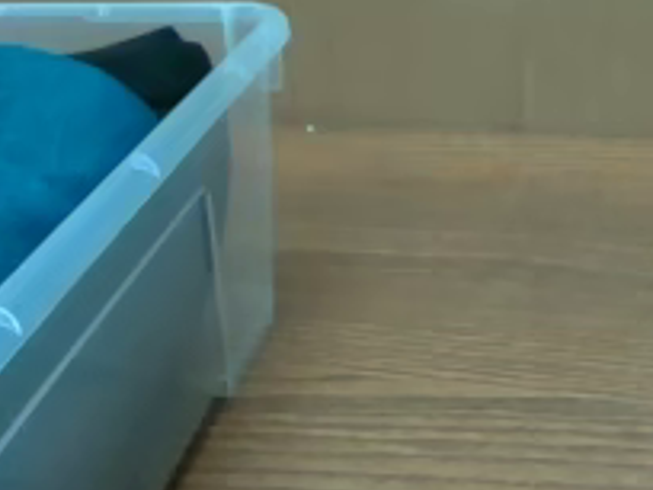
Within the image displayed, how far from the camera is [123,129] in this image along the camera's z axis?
1.192 ft

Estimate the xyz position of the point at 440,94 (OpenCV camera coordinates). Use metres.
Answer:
(0.073, -0.096, 0.651)

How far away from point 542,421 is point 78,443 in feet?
0.59

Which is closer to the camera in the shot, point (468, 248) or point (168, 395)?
point (168, 395)

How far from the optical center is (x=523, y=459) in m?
0.38

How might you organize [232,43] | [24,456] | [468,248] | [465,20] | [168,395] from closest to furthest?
[24,456] < [168,395] < [232,43] < [468,248] < [465,20]

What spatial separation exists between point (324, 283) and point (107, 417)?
202 mm

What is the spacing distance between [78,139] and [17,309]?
114mm

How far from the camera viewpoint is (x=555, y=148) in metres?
0.61

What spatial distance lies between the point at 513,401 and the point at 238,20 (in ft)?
0.63

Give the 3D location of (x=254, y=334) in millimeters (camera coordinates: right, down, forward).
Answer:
(-29, 37, 450)

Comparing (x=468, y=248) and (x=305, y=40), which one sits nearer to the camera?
(x=468, y=248)

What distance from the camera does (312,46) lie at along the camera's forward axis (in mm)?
662

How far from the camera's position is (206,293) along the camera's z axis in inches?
14.99

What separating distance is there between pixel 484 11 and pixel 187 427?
34.1 cm

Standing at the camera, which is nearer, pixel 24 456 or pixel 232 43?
pixel 24 456

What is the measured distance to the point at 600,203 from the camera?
1.792 ft

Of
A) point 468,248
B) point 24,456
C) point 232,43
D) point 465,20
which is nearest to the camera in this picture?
point 24,456

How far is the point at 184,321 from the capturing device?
0.36m

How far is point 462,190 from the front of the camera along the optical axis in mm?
572

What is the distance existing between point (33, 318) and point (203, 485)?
15.6cm

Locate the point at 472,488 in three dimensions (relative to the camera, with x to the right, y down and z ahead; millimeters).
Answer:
(52, 85, 370)

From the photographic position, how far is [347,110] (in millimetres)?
676
